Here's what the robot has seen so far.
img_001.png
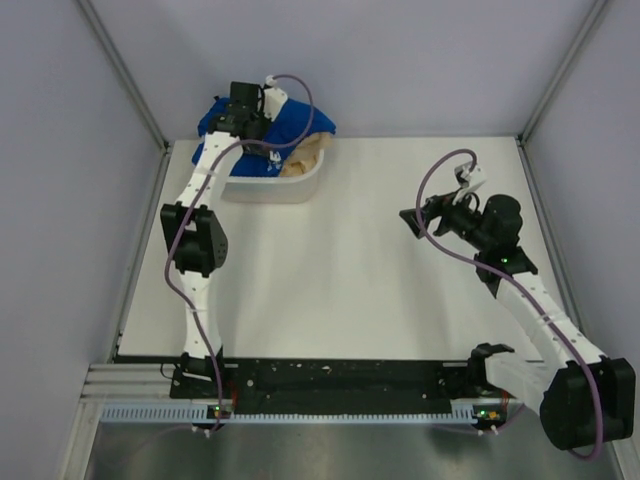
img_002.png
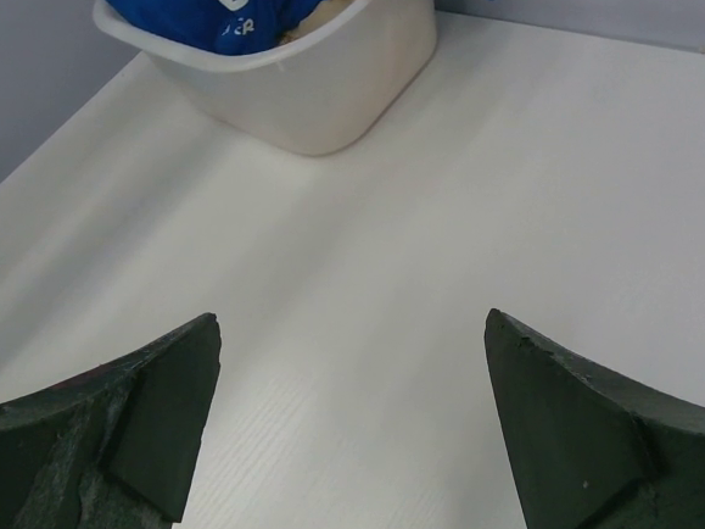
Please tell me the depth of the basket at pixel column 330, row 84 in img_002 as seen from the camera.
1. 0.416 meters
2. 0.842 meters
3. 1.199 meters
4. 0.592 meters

1.

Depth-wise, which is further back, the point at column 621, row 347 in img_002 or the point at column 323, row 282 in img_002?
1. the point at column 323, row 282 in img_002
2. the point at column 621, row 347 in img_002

1.

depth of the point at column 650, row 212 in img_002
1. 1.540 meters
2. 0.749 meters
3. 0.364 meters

3.

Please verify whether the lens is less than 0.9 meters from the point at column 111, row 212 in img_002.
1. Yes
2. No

1.

